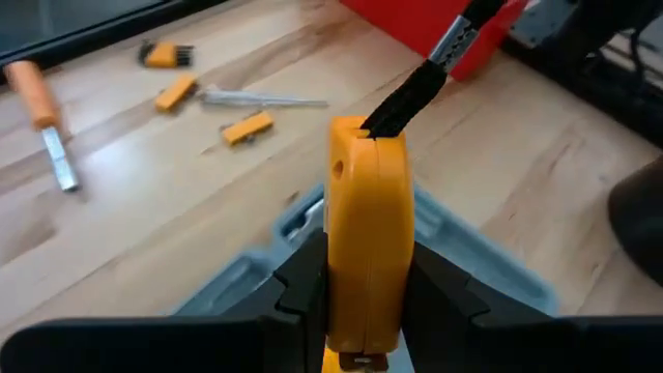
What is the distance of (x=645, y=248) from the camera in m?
0.293

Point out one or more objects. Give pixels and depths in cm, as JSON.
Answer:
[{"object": "black strap", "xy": [415, 88], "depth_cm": 8.2}, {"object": "tape measure", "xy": [365, 224], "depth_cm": 7.9}]

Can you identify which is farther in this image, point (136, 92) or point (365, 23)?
point (365, 23)

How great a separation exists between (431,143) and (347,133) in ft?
0.946

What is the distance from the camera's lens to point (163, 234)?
0.908ft

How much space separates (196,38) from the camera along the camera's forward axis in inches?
16.04

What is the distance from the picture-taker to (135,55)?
382 millimetres

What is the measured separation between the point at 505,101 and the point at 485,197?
0.488ft

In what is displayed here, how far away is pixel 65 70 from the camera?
1.181 feet

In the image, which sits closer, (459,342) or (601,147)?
(459,342)

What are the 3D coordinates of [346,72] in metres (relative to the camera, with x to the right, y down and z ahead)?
(0.014, -0.140, 0.400)

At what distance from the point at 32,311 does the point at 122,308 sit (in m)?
0.061

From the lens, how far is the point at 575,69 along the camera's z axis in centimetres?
40.7

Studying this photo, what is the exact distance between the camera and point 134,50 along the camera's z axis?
0.386 meters

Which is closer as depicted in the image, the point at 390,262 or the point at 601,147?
the point at 390,262

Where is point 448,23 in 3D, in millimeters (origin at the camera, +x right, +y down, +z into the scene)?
(127, -187, 374)

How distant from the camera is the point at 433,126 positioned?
0.369 metres

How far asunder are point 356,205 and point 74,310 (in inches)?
10.54
